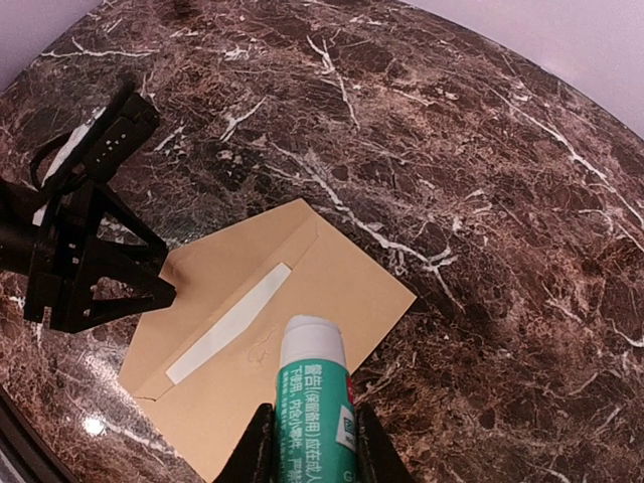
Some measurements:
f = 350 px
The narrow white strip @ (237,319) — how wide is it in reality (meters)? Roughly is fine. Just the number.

0.02

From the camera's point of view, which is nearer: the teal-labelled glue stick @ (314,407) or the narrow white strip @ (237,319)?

teal-labelled glue stick

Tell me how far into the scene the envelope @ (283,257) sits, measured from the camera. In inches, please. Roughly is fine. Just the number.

11

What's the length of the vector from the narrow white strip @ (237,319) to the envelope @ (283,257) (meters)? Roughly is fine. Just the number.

0.06

